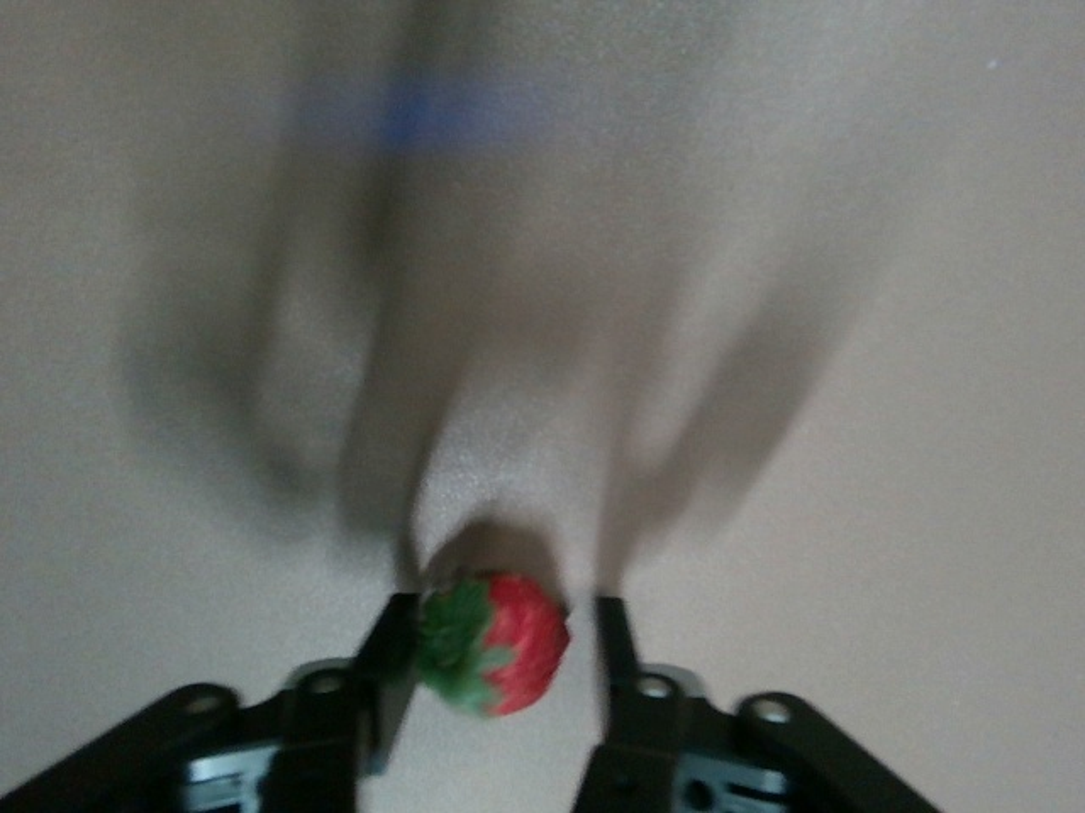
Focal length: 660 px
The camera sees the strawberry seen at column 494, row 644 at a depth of 13.7 centimeters.
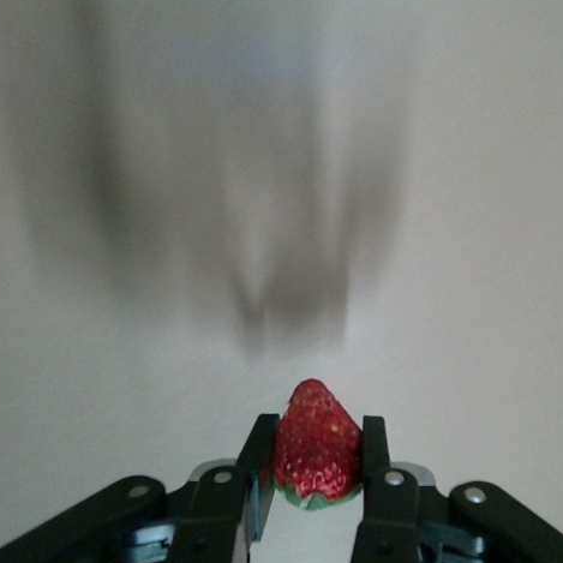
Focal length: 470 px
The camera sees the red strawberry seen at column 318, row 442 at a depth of 13.3 centimeters.
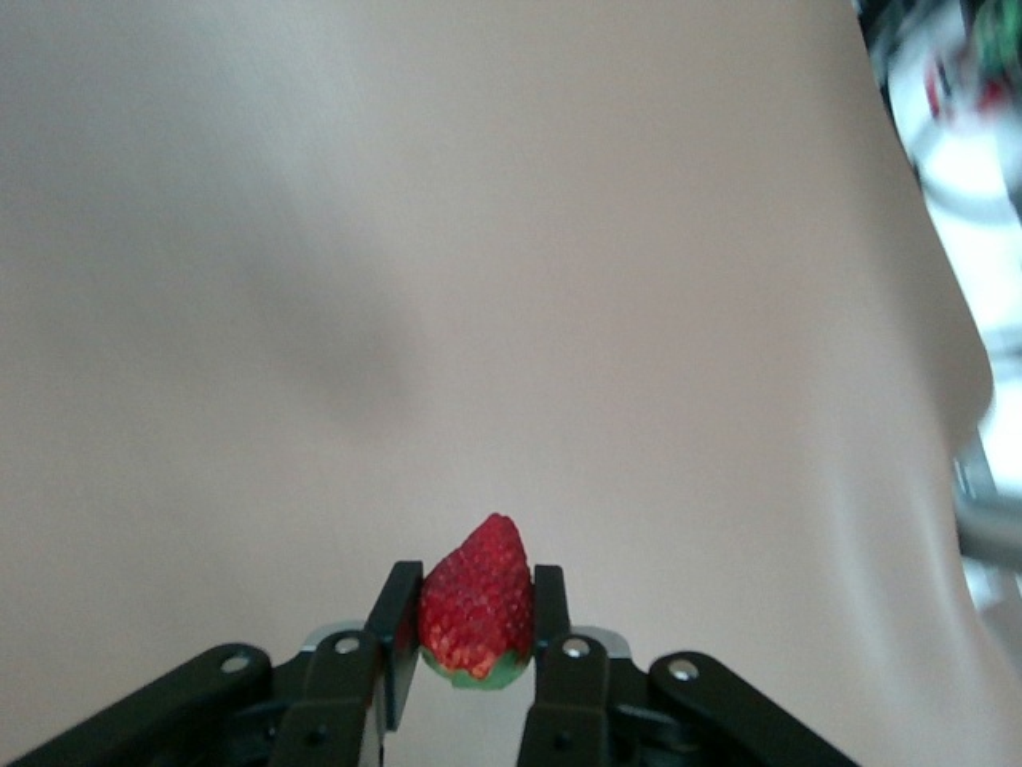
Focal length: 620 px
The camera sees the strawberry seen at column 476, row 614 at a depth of 13.4 centimeters.
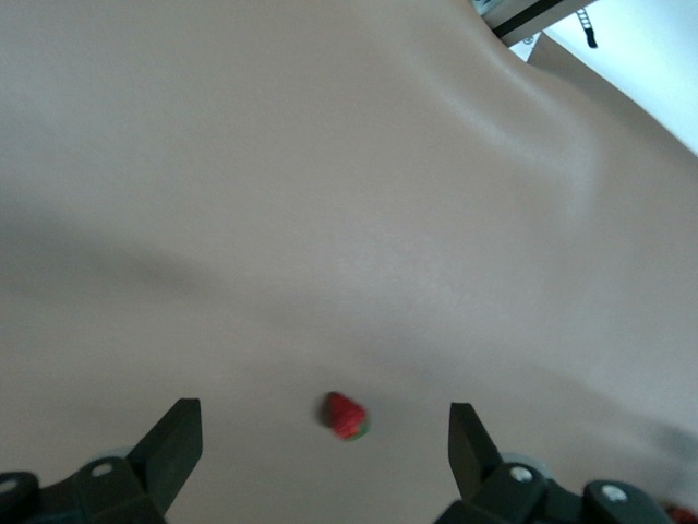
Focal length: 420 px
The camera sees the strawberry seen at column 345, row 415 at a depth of 33.9 centimeters.
